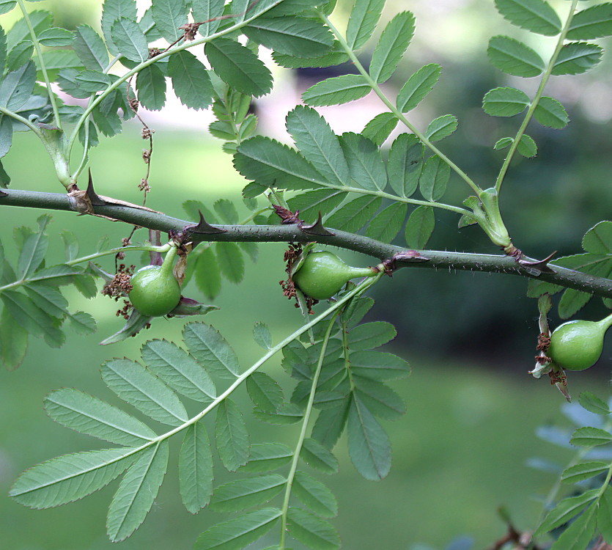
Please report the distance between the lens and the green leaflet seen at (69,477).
7.3 inches.
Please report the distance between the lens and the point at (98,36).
8.5 inches.
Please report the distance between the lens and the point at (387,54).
8.5 inches.
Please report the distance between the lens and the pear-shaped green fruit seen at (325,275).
7.7 inches.
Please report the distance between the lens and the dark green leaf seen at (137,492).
7.4 inches.
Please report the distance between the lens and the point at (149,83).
8.5 inches.
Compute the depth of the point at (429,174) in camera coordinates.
8.5 inches.
